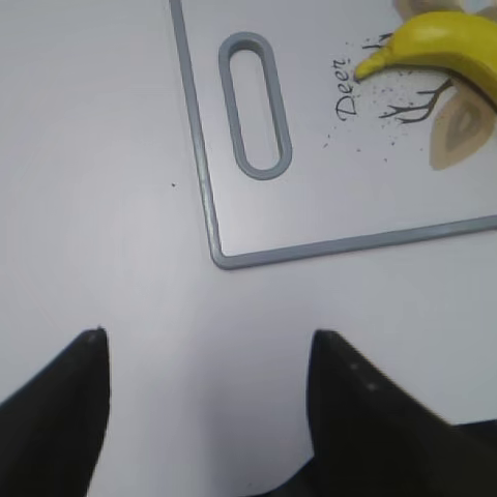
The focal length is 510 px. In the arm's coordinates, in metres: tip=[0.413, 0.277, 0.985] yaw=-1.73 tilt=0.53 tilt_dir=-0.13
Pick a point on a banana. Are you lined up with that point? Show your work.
Banana: pixel (471, 46)
Where the gripper would land: (209, 339)
Error right in the image ≈ 0.169 m
Error up in the image ≈ 0.189 m
Image right, in the arm's axes = (cos(yaw), sin(yaw)) = (cos(-1.73), sin(-1.73)) = (-0.159, -0.987)
Image up, in the arm's axes = (-sin(yaw), cos(yaw)) = (0.987, -0.159)
Move = error right × image right + error up × image up = 0.169 × (-0.159, -0.987) + 0.189 × (0.987, -0.159) = (0.160, -0.197) m
Goal = tip + move = (0.413, 0.277) + (0.160, -0.197) = (0.573, 0.080) m
Length of the move = √(0.160² + (-0.197)²) = 0.254 m
Lined up (within 0.02 m)? 0.254 ≥ 0.02, so no
